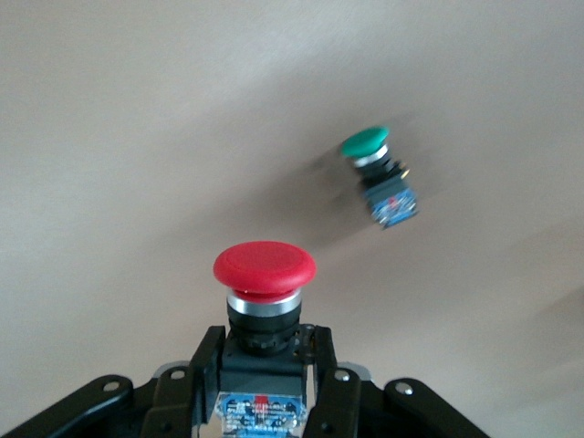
Estimate the true distance between the point at (363, 416) and the red button at (265, 270). Use a full sentence.
The actual distance between the point at (363, 416) and the red button at (265, 270) is close to 5.8cm.
Distance of the point at (425, 27) from the lens? Use a full sentence.
Relative to the camera, the point at (425, 27) sits at a depth of 26.6cm.
Work out whether the point at (338, 225) or the red button at (265, 270) is the more distant one. Use a full sentence.
Between the point at (338, 225) and the red button at (265, 270), the greater distance from the camera belongs to the point at (338, 225).
Distance of the point at (437, 320) relative to the point at (112, 141)? Use a full sentence.
The direct distance between the point at (112, 141) and the point at (437, 320) works out to 36.0cm.
ok so the point at (363, 416) and the point at (236, 213), which one is further away from the camera in this shot
Use a full sentence.
Out of the point at (363, 416) and the point at (236, 213), the one further from the camera is the point at (236, 213).
